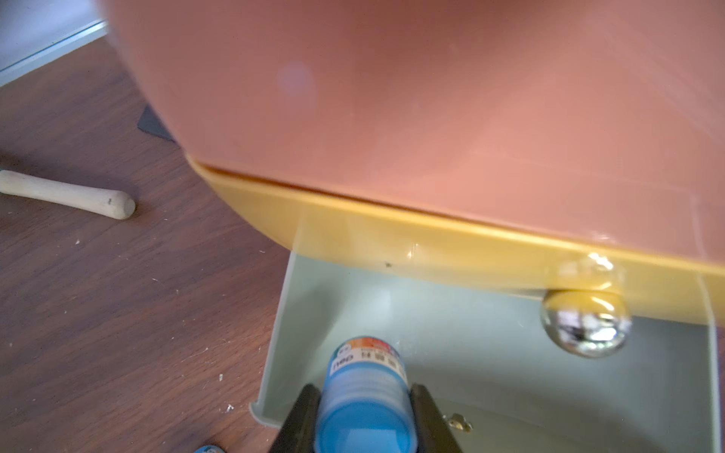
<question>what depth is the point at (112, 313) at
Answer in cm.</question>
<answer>21.6 centimeters</answer>
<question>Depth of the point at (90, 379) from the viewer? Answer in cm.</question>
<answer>20.8 centimeters</answer>
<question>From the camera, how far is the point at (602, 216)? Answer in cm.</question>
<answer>4.9 centimeters</answer>
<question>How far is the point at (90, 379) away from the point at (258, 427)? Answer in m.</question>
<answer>0.145 meters</answer>
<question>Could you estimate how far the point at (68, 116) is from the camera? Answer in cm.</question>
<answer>24.4 centimeters</answer>
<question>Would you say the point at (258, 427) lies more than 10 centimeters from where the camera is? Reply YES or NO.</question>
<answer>YES</answer>
